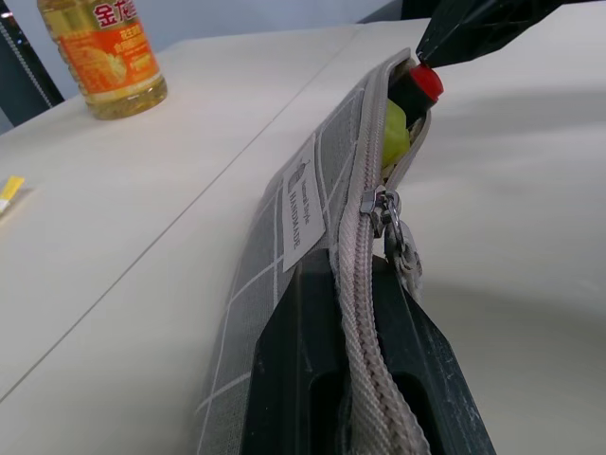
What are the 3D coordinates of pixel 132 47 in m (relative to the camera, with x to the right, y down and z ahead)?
(-0.200, -0.214, 0.436)

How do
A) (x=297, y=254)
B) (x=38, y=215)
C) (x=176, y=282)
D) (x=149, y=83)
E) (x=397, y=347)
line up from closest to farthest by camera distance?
(x=397, y=347), (x=297, y=254), (x=176, y=282), (x=38, y=215), (x=149, y=83)

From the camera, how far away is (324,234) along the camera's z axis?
0.105m

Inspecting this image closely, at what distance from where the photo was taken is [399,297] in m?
0.068

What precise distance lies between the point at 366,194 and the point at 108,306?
0.186 m

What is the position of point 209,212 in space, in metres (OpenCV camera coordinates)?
(-0.066, -0.012, 0.267)

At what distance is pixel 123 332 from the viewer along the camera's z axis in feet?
0.644

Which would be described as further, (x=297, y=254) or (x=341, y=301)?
(x=297, y=254)

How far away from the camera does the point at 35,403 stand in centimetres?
17.3

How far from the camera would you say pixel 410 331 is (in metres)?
0.064

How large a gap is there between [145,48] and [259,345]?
493 millimetres

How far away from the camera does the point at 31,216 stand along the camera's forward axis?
31.4 cm

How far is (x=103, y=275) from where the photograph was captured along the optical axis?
235mm

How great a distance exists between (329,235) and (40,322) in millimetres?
201

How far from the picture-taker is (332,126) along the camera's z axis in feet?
0.470

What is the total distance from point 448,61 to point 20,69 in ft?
2.905

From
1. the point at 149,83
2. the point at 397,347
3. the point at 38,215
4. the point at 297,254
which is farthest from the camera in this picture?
the point at 149,83

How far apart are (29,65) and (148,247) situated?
0.726 m

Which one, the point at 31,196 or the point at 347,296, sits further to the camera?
the point at 31,196

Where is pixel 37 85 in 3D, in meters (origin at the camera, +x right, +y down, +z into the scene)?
(-0.533, -0.291, 0.745)

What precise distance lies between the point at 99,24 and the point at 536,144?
444 millimetres

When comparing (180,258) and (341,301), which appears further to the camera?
(180,258)

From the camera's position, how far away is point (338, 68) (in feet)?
1.510
